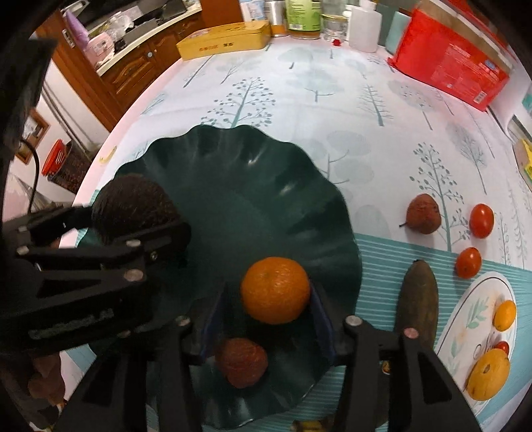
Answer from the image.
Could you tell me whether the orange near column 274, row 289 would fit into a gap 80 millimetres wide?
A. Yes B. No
A.

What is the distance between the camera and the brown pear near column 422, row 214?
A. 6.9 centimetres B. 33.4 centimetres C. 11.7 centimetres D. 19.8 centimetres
C.

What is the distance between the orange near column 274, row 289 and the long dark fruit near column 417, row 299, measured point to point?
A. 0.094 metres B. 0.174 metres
A.

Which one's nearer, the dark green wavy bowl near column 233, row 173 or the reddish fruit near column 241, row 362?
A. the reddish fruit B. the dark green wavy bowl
A.

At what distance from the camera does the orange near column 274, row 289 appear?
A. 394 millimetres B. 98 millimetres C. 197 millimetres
B.

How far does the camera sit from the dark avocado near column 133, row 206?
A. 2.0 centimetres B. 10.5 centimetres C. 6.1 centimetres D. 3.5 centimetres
B.

